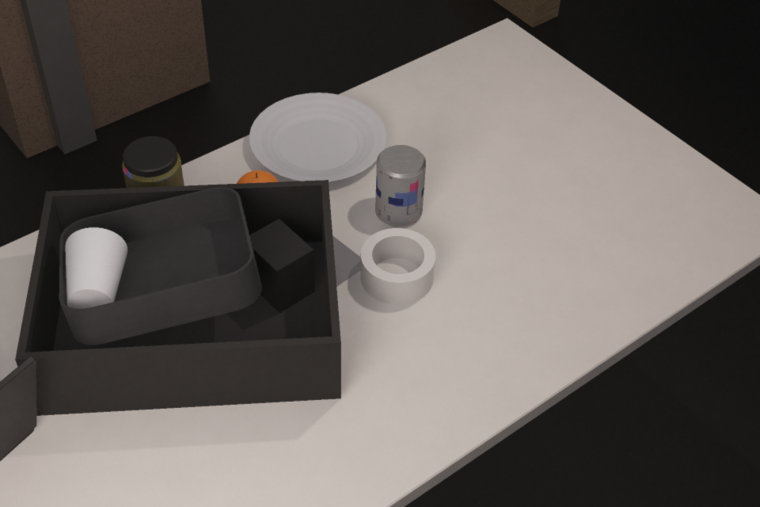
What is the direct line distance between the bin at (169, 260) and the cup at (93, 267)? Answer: Approximately 0.4 ft
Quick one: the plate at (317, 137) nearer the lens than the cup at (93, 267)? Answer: No
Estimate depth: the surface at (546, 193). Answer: Approximately 5.6 ft
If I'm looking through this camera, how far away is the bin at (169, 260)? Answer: Approximately 4.8 ft
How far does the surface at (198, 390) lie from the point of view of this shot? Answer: Approximately 4.6 ft
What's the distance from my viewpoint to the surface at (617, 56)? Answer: Approximately 11.0 ft
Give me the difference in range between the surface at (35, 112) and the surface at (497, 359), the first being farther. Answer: Approximately 4.6 ft
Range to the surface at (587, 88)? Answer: Approximately 6.2 ft
